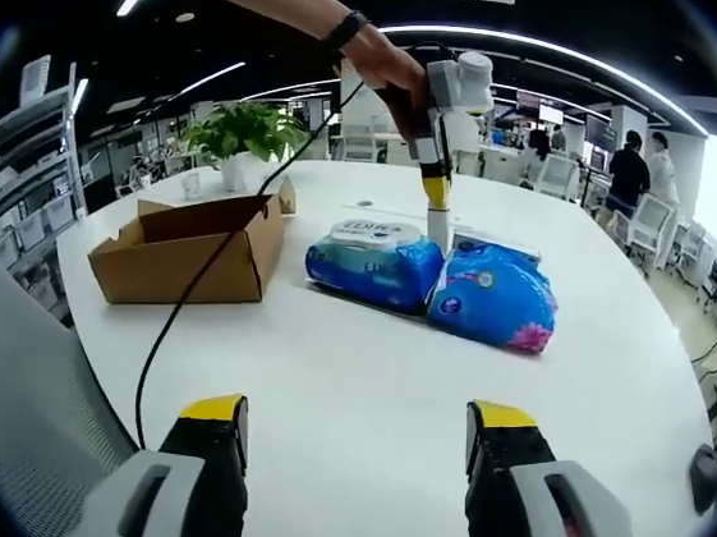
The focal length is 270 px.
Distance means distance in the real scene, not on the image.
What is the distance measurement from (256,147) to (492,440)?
824mm

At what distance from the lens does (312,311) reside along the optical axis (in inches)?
11.45

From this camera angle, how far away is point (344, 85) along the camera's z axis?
15.894 ft

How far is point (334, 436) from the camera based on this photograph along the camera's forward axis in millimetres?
166

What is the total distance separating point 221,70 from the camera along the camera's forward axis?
13.029 feet

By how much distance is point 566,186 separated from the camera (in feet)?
7.00

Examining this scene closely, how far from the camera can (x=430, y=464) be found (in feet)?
0.47

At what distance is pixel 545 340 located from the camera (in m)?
0.21

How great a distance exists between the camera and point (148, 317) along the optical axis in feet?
0.89

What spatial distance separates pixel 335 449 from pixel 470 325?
17.0cm

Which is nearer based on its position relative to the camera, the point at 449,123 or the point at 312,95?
the point at 449,123

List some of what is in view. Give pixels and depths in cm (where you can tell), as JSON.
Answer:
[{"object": "black cable", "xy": [169, 321]}, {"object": "open cardboard shoe box", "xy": [191, 248], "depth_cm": 26.0}, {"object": "grey chair", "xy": [12, 382]}, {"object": "white tube", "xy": [439, 232], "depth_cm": 33.3}, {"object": "potted plant", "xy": [235, 133], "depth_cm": 66.6}]

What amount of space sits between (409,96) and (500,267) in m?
0.22

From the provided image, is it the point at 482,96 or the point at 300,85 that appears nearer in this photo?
the point at 482,96

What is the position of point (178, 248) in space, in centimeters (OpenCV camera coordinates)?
(-20.4, -2.4, 25.7)

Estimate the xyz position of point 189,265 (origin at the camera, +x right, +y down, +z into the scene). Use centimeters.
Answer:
(-19.5, -0.5, 27.0)

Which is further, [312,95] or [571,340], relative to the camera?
[312,95]

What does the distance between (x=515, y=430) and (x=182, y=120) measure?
7.28 meters
